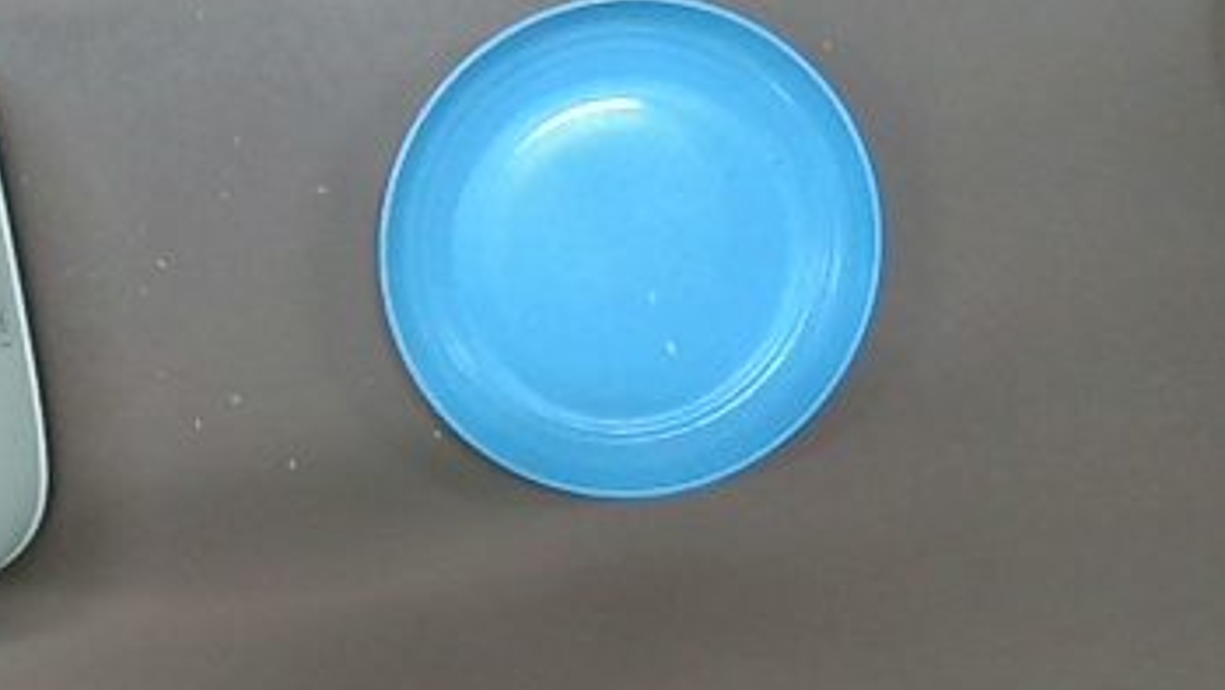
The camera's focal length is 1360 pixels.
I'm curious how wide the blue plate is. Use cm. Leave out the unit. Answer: 19.8
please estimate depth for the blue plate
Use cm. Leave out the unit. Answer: 55.2
